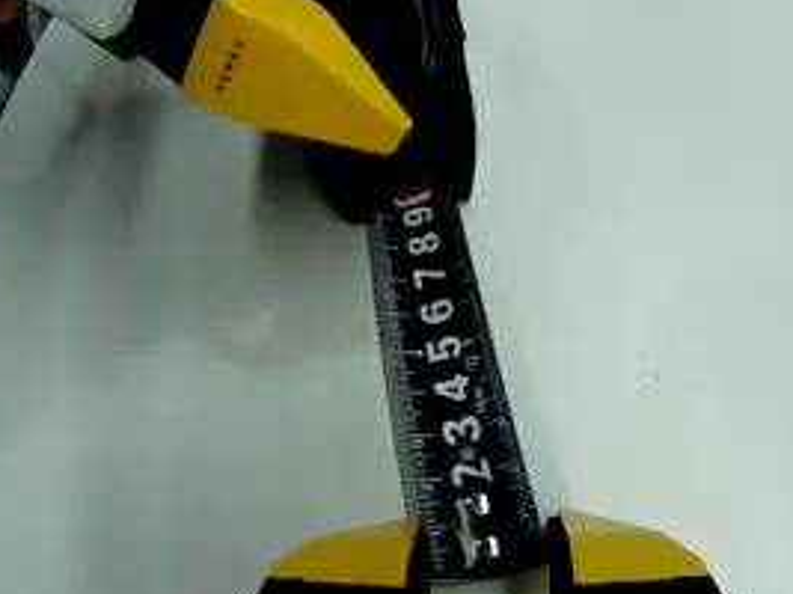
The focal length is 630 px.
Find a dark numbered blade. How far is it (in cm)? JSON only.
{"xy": [467, 482], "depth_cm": 11.7}
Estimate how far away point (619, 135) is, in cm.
18.5
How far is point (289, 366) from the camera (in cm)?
15.0
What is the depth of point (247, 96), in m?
0.128
